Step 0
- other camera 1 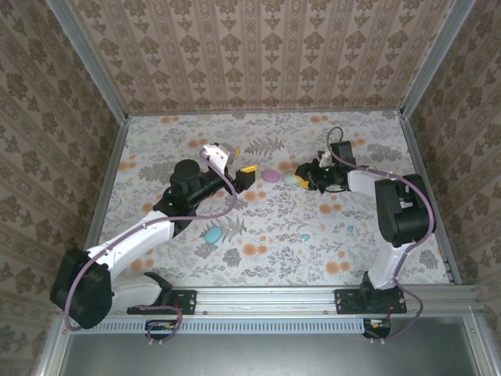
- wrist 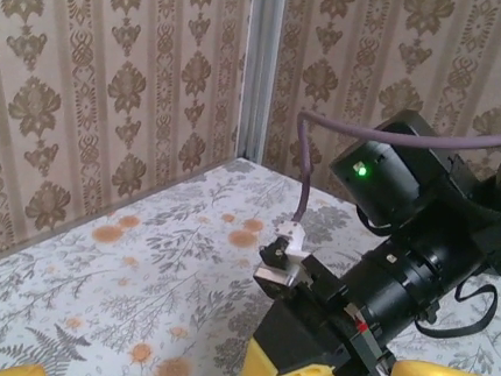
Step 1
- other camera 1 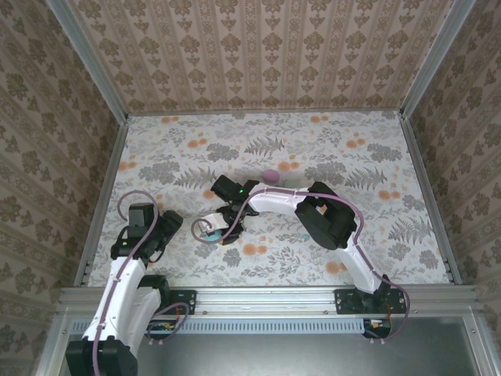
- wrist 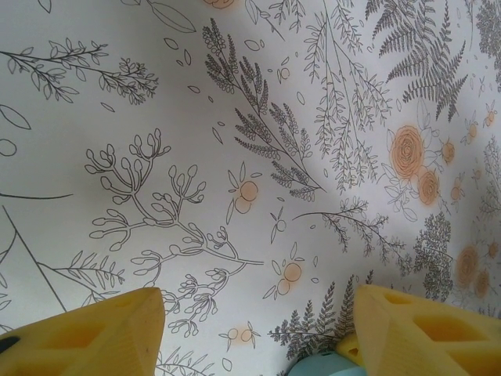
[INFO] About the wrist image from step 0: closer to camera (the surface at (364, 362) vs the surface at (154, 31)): the surface at (364, 362)
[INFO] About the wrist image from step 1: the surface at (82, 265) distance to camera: 0.12 meters
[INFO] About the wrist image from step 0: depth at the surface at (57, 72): 0.54 meters
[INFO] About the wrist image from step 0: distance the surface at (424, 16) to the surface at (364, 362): 0.53 meters
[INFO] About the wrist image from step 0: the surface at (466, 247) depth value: 0.32 meters
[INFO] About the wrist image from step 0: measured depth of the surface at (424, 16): 0.67 meters
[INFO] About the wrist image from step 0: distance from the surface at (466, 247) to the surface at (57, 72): 0.48 meters
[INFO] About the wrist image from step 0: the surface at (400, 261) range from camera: 0.32 meters
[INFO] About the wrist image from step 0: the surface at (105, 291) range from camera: 0.49 meters
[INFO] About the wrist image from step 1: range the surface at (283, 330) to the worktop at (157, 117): 0.14 meters
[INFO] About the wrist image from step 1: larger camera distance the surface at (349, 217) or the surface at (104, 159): the surface at (349, 217)
